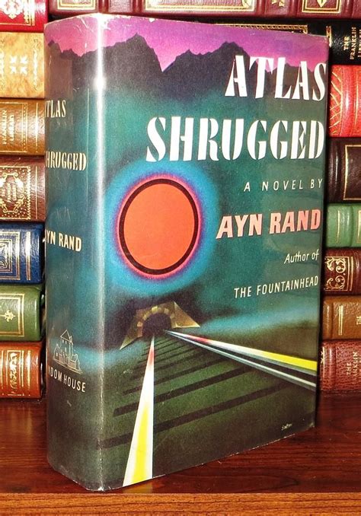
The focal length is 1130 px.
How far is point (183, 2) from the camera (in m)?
0.620
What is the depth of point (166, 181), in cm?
53.0
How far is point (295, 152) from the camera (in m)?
0.576
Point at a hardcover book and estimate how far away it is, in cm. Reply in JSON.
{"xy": [178, 243], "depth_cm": 54.0}
